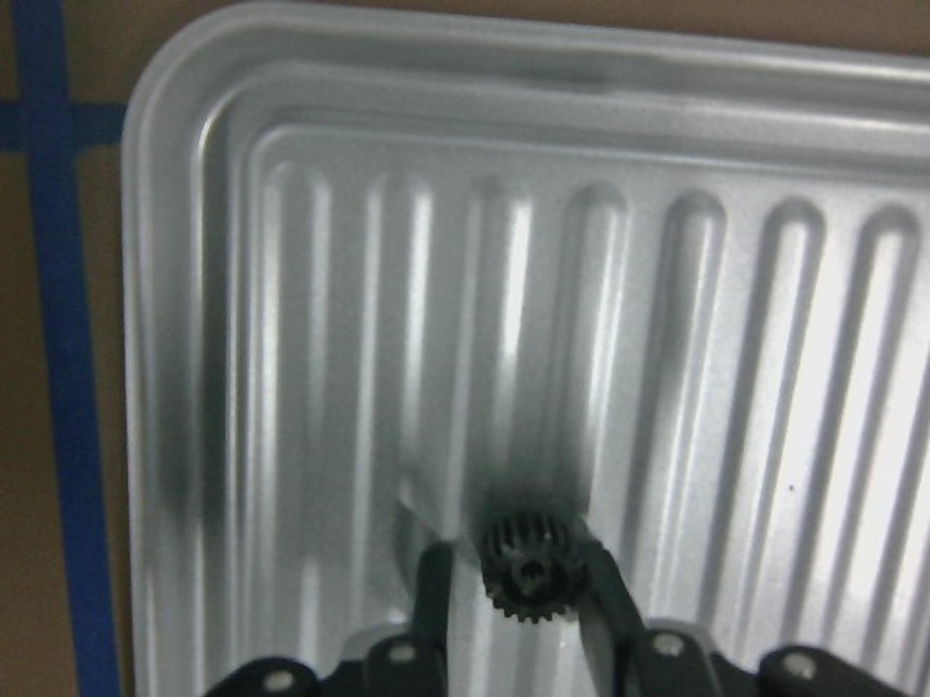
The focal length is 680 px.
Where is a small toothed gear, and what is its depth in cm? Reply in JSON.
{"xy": [531, 559], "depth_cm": 14.1}
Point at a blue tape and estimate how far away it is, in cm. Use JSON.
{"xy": [50, 141], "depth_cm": 13.4}
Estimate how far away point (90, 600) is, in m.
0.15
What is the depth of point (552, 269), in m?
0.14
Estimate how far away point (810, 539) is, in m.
0.15
